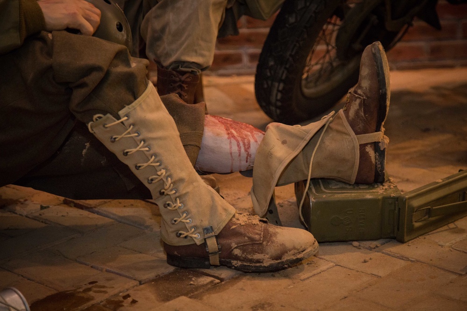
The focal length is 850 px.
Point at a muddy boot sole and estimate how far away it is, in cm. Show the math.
Position in the image: (243, 265)
Edges: (168, 263), (317, 251)
Apparent span = √((317 − 168)² + (263 − 251)²) = 149 px
Real span ≈ 29.2 cm
Depth = focal length × real span / apparent span = 850 × 29.2 / 149 = 166.6 cm
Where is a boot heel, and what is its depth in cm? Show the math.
Position in the image: (188, 262)
Edges: (167, 259), (210, 264)
Apparent span = √((210 − 167)² + (264 − 259)²) = 43 px
Real span ≈ 8.6 cm
Depth = focal length × real span / apparent span = 850 × 8.6 / 43 = 170.0 cm
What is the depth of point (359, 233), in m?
1.793
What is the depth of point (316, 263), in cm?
171.8
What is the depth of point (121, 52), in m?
1.576
